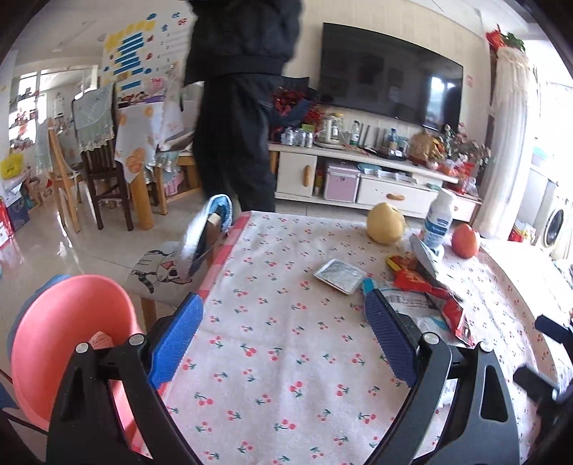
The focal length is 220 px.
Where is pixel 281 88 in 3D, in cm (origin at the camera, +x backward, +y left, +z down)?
(-129.6, 1.2, -101.5)

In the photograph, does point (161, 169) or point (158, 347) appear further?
point (161, 169)

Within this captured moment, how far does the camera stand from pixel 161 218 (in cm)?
136.3

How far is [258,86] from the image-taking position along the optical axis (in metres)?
0.604

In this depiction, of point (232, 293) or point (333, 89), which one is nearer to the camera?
point (232, 293)

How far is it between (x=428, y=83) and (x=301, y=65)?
3.343 feet

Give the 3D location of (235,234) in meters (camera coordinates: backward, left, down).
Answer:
(-0.413, 0.090, 0.002)

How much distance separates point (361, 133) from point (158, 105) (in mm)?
1435

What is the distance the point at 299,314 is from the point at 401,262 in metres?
0.190

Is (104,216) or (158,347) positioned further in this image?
(104,216)

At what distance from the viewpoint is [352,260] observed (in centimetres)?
36.4

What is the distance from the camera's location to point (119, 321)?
0.224m

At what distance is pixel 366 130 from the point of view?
1.495 metres

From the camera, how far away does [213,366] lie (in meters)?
0.189

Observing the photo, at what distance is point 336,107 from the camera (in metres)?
1.413

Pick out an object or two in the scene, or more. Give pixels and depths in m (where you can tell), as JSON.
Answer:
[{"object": "white bottle", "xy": [438, 220], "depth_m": 0.351}, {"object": "TV cabinet", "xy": [382, 194], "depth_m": 1.404}, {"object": "pink bin", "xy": [58, 339]}, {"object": "red snack packet", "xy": [441, 300], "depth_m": 0.247}, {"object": "silver foil packet", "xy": [339, 277], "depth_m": 0.312}, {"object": "red apple", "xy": [464, 241], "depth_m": 0.367}]

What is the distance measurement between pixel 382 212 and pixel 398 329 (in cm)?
35.5

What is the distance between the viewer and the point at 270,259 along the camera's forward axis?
1.160 ft
